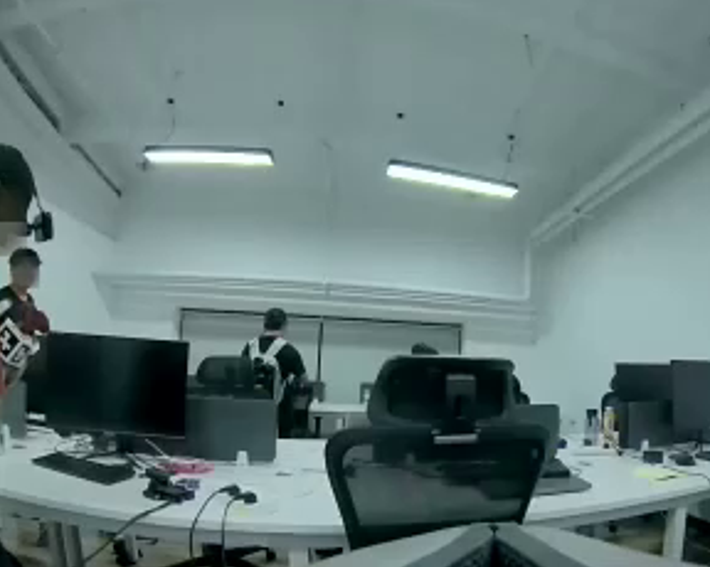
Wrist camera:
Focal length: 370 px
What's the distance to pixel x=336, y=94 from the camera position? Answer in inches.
Looks like 129 inches.
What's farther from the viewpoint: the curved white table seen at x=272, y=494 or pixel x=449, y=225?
Pixel x=449, y=225 lies farther out.
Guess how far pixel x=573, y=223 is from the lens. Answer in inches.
Somewhere near 144 inches.
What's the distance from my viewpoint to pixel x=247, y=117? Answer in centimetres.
Depth: 369 centimetres.
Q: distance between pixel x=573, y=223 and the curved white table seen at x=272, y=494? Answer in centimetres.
395 centimetres or so.
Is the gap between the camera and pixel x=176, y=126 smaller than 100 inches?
no
